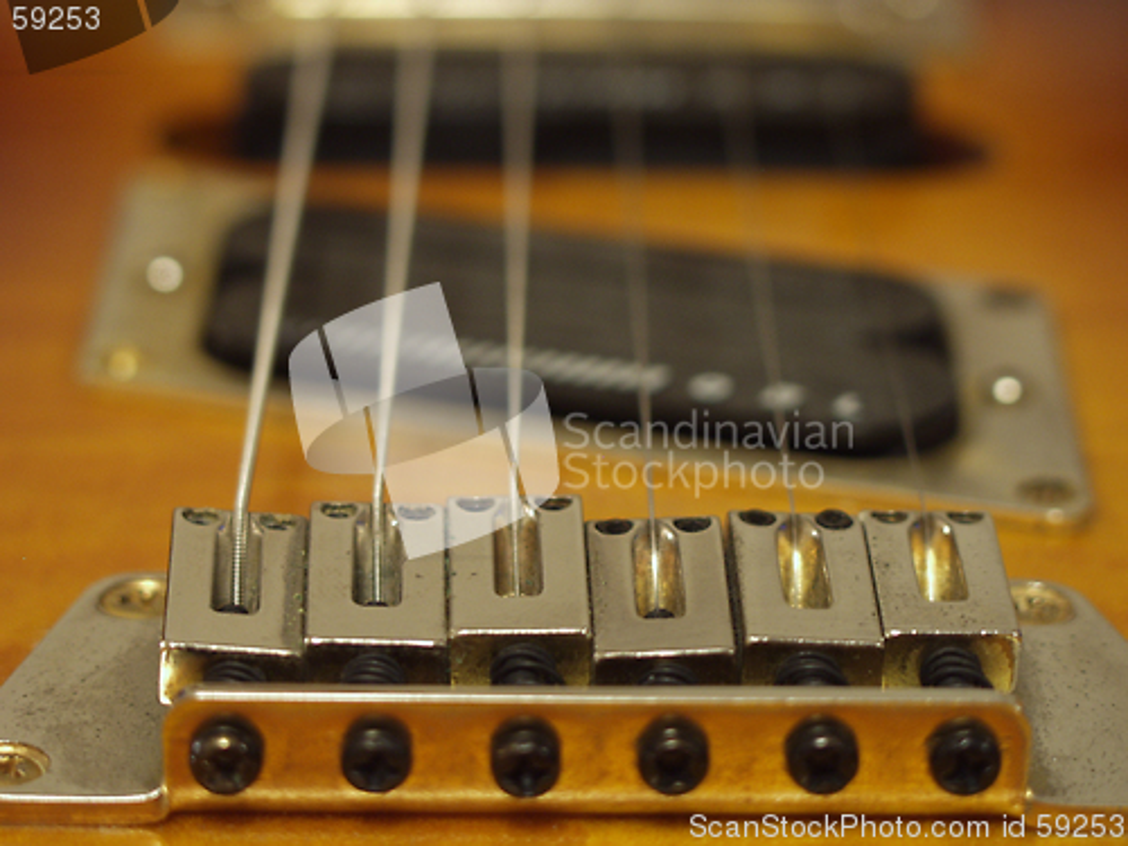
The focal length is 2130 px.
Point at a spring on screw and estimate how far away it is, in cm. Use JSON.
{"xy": [524, 666], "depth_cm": 14.0}
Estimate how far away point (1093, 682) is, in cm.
15.1
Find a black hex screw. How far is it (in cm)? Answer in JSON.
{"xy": [524, 756], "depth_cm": 13.7}
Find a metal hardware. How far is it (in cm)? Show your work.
Position in the image: (946, 472)
Opposite edges: (107, 276), (1074, 432)
Size in the image = √((1074 − 107)² + (432 − 276)²) = 980 px
True size ≈ 9.1 cm
Distance from the camera = focal length × true size / size in the image = 2130 × 9.1 / 980 = 19.8 cm
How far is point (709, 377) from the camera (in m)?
0.186
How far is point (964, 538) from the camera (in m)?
0.151
